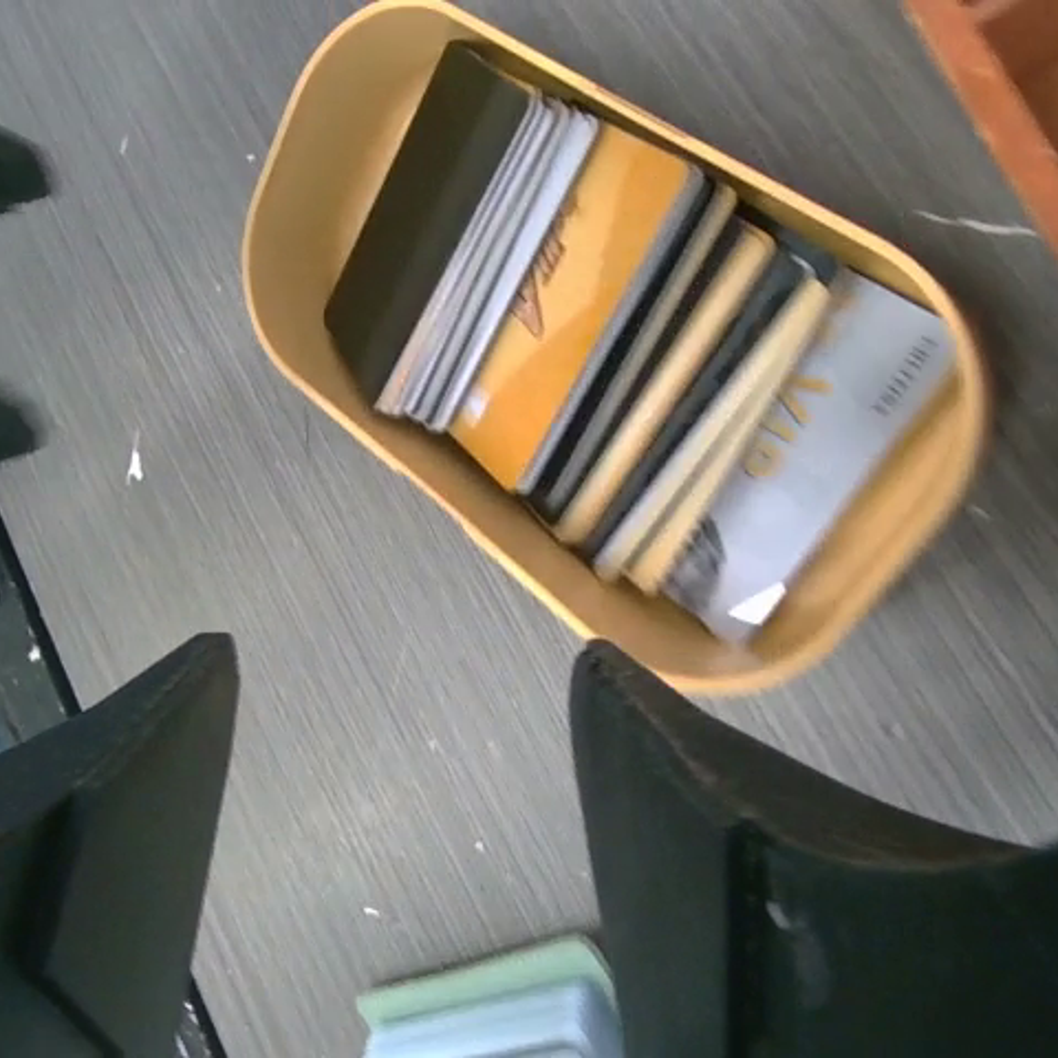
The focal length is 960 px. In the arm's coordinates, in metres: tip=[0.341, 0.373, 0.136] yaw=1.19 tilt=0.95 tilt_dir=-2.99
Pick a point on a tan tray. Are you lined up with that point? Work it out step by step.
Tan tray: pixel (371, 65)
Where the gripper would land if it went straight down: (643, 583)
Error right in the picture ≈ -0.071 m
Error up in the picture ≈ 0.133 m
Picture right, in the arm's axes = (cos(yaw), sin(yaw)) = (cos(1.19), sin(1.19)) = (0.372, 0.928)
Picture up, in the arm's axes = (-sin(yaw), cos(yaw)) = (-0.928, 0.372)
Move = error right × picture right + error up × picture up = -0.071 × (0.372, 0.928) + 0.133 × (-0.928, 0.372) = (-0.150, -0.016) m
Goal = tip + move = (0.341, 0.373) + (-0.150, -0.016) = (0.191, 0.357) m
Distance to move = √((-0.150)² + (-0.016)²) = 0.151 m
Lined up (within 0.02 m)? 0.151 ≥ 0.02, so no
